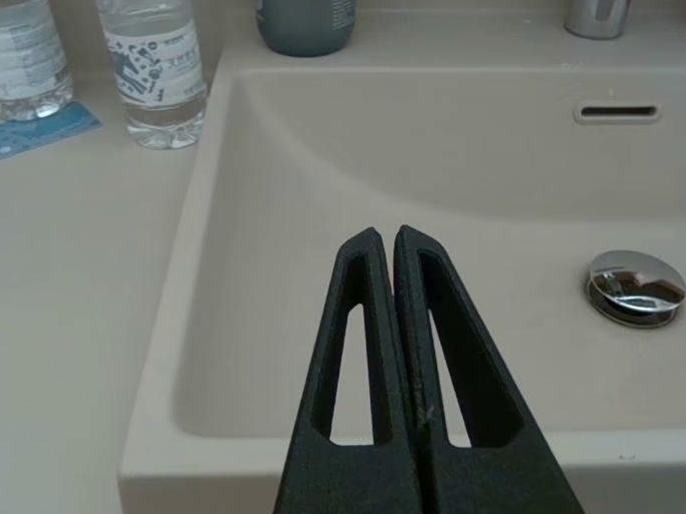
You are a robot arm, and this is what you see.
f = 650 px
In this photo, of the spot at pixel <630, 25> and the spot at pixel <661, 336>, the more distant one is the spot at pixel <630, 25>.
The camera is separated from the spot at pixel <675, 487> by 226 millimeters.
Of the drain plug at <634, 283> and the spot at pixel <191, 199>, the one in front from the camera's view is the spot at pixel <191, 199>.
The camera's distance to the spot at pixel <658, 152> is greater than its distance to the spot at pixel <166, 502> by 282 millimeters.
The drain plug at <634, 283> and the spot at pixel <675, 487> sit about 255 millimeters from each other.
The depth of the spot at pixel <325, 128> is 487 millimeters.
